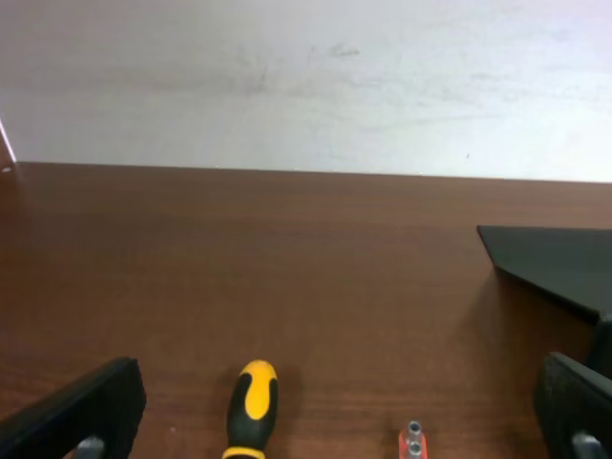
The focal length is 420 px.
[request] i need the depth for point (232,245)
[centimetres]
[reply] 46.0cm.
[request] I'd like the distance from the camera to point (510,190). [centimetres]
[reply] It's roughly 56.3cm from the lens.
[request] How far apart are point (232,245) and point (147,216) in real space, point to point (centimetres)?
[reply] Close to 13.4cm.
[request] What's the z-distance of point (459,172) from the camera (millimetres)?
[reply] Its depth is about 601mm.
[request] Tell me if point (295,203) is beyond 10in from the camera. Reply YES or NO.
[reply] YES
